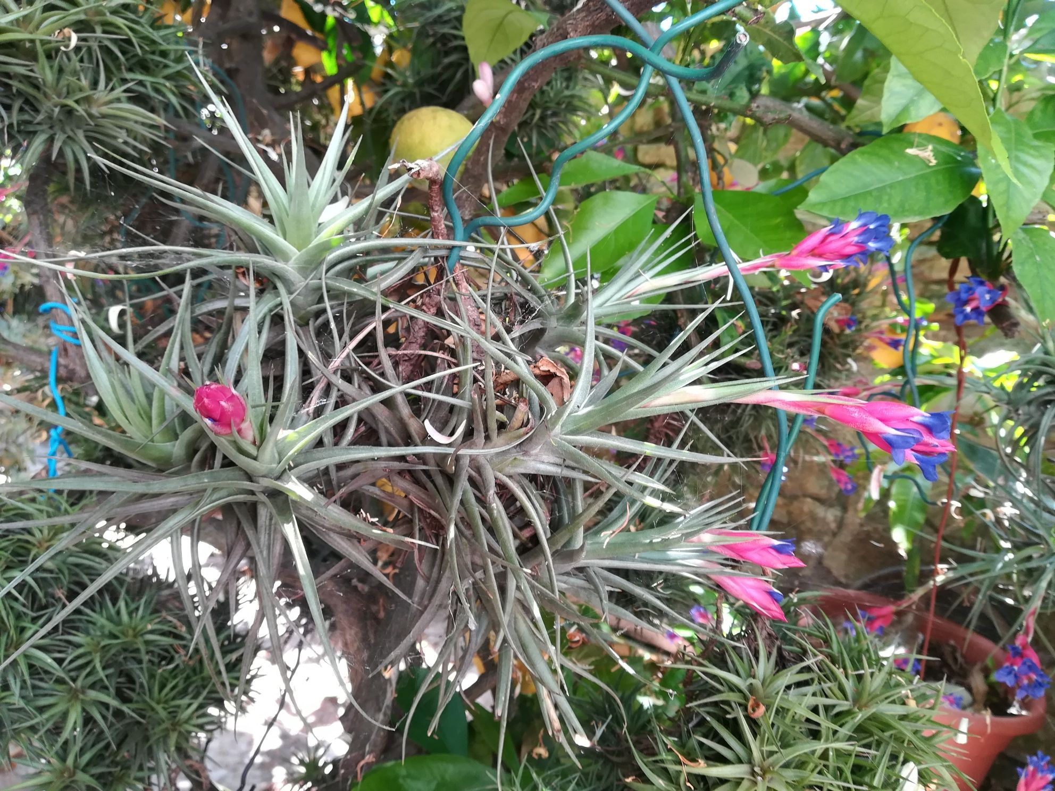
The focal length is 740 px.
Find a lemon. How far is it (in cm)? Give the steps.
Location: (428, 134)
Endpoints: (390, 144), (471, 123)
Size in the image = sqrt((471 - 390)^2 + (144 - 123)^2) = 84 px
Physical size ≈ 5.8 cm
Depth = focal length * physical size / size in the image = 740 * 5.8 / 84 = 51.1 cm
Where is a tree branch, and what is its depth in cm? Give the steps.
Location: (750, 110)
Endpoints: (584, 66), (860, 143)
Size in the image = sqrt((860 - 584)^2 + (143 - 66)^2) = 287 px
Physical size ≈ 21.2 cm
Depth = focal length * physical size / size in the image = 740 * 21.2 / 287 = 54.7 cm
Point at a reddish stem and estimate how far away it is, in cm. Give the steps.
Location: (952, 470)
Endpoints: (920, 673), (958, 259)
Size in the image = sqrt((958 - 920)^2 + (673 - 259)^2) = 416 px
Physical size ≈ 32.1 cm
Depth = focal length * physical size / size in the image = 740 * 32.1 / 416 = 57.1 cm
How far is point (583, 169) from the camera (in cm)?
50.7
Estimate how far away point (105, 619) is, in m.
0.479
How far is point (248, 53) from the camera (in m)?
0.671
